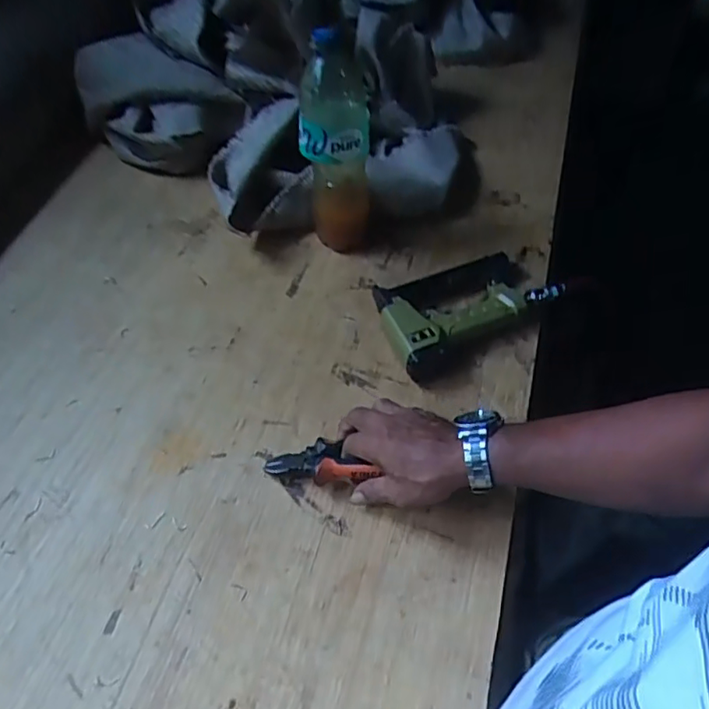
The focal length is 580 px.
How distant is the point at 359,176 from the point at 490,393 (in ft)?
1.024

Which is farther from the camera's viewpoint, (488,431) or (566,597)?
(566,597)

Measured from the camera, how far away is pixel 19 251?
78.8 centimetres

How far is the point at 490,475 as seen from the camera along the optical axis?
48.2 cm

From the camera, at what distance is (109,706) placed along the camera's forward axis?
18.68 inches

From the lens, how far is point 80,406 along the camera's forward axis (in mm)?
652

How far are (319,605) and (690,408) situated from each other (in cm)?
34.5

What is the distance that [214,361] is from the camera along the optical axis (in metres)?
0.686

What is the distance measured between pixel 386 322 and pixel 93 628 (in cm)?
42.1

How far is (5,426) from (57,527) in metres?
0.144

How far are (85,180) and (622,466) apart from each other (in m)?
0.853

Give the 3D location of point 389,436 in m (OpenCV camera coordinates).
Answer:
(0.031, 0.074, 0.522)

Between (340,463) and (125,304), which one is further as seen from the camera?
(125,304)

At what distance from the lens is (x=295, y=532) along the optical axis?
560mm

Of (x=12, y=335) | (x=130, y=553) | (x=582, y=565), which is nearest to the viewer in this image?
(x=130, y=553)

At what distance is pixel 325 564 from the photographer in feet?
1.774

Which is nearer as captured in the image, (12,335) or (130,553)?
(130,553)

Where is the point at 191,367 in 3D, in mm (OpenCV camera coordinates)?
(-191, 15, 683)

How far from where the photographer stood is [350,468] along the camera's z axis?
56.0 cm

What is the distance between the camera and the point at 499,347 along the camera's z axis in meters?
0.687

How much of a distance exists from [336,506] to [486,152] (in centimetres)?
64.3

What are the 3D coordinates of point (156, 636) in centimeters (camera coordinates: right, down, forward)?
(-17.1, 24.5, 50.7)

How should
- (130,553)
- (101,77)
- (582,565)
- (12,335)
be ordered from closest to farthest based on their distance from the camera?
(130,553) → (12,335) → (101,77) → (582,565)
